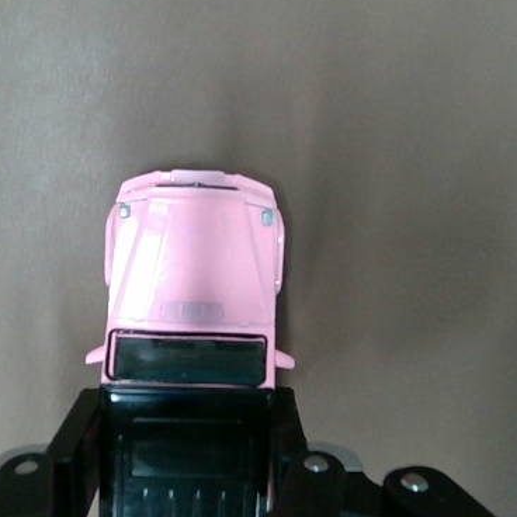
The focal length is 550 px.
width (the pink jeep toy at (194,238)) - 0.05 meters
